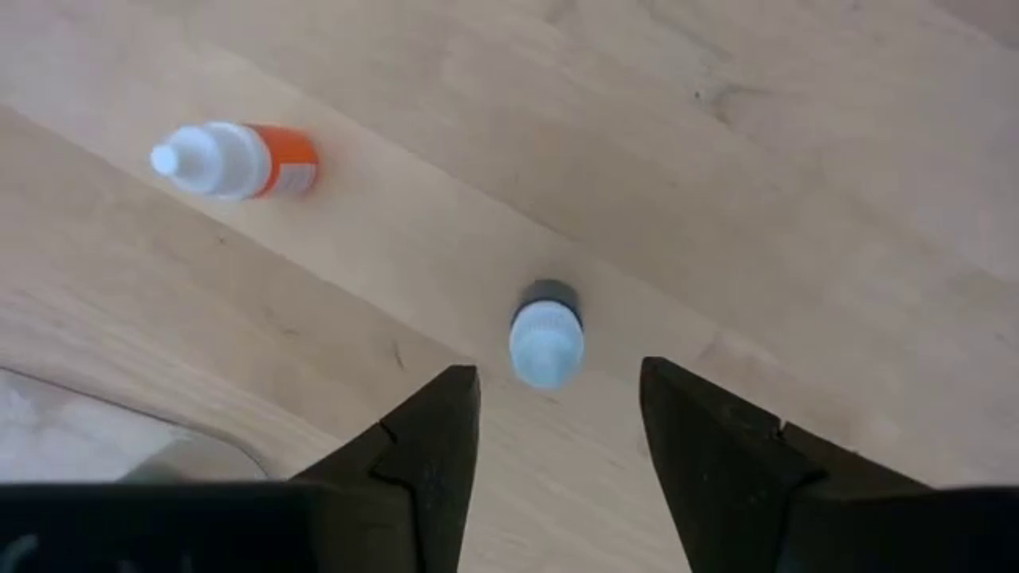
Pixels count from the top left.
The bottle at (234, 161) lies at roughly 11 centimeters from the camera.
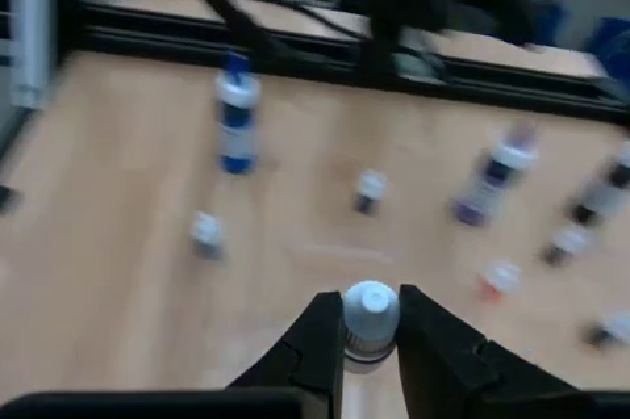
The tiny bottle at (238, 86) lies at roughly 35 centimeters from the camera.
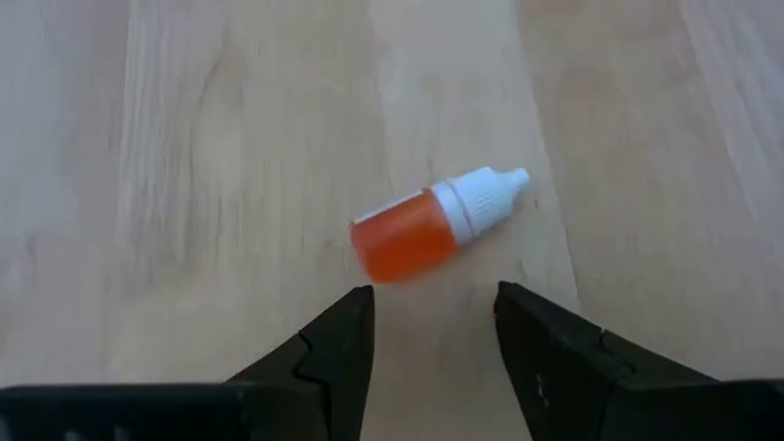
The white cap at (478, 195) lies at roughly 10 centimeters from the camera.
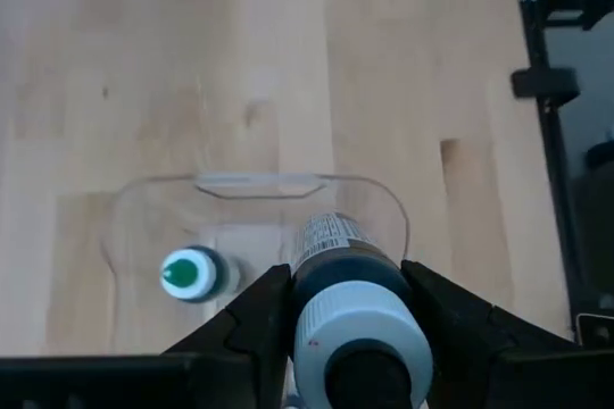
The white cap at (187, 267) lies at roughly 20 centimeters from the camera.
